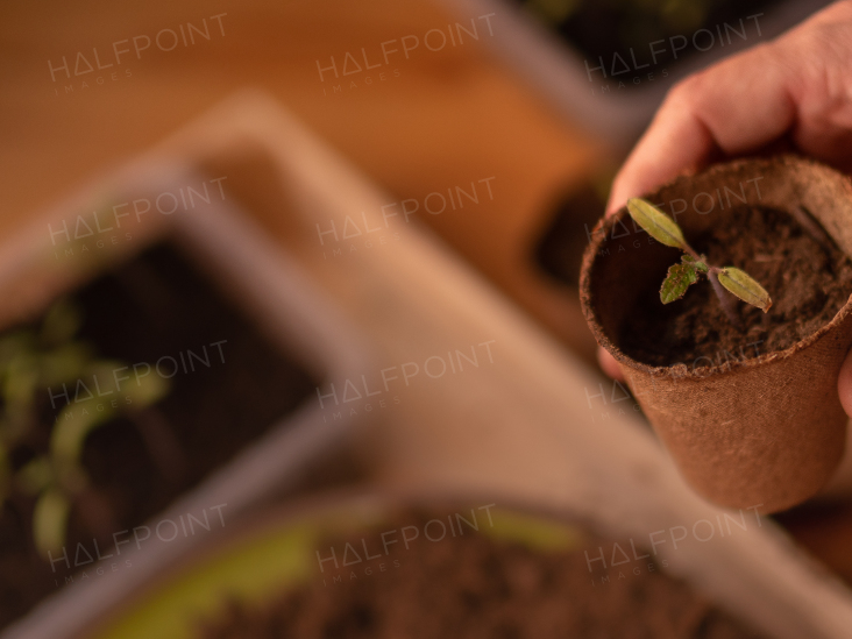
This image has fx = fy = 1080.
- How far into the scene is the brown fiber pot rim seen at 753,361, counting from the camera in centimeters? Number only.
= 19.4
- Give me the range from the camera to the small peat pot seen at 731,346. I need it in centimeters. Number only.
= 21.8
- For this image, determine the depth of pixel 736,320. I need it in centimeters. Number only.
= 22.1
